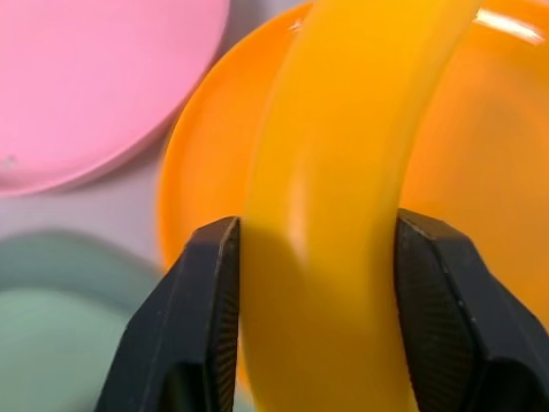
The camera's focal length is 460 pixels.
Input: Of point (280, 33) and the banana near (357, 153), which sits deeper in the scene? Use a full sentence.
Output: Measured from the camera, the farther of point (280, 33) and the banana near (357, 153) is point (280, 33).
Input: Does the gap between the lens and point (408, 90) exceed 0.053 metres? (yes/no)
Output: Yes
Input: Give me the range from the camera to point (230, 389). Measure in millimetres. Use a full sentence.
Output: Point (230, 389) has a depth from the camera of 74 millimetres.
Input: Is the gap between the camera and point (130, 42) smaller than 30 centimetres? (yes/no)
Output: Yes
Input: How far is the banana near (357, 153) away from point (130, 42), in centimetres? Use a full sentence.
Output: As the crow flies, the banana near (357, 153) to point (130, 42) is 21.8 centimetres.
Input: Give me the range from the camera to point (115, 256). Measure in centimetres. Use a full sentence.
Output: The distance from the camera to point (115, 256) is 20.5 centimetres.
